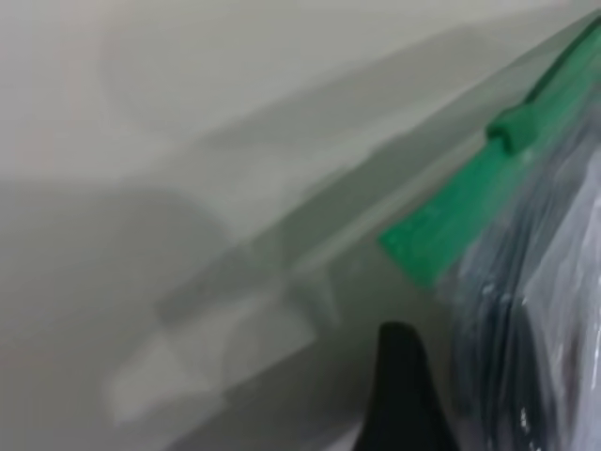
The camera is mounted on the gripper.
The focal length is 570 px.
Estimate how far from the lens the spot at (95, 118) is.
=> 4.3 inches
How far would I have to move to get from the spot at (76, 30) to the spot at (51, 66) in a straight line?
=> 0.4 inches
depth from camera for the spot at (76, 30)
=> 4.3 inches
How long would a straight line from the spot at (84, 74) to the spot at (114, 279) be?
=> 1.5 inches
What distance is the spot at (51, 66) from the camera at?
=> 4.2 inches
